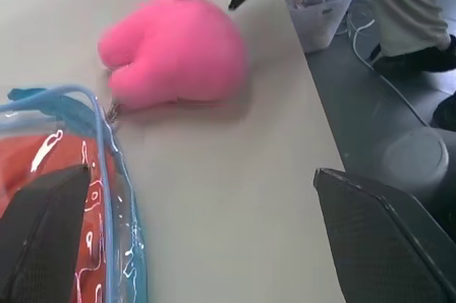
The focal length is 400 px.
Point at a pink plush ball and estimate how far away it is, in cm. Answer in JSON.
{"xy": [178, 50], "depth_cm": 25.2}
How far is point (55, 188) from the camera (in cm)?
7.9
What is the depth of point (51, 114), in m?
0.268
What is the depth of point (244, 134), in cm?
27.1
